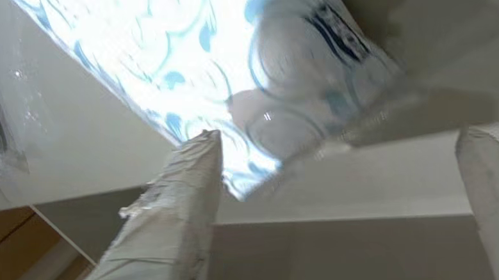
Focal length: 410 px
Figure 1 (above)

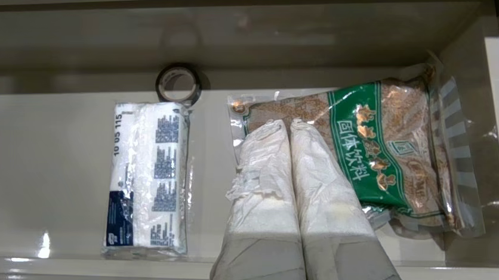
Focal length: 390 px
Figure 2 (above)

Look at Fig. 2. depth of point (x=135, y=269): 37.8 cm.
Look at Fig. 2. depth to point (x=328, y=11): 38.6 cm.
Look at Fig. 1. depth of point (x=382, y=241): 49.0 cm.
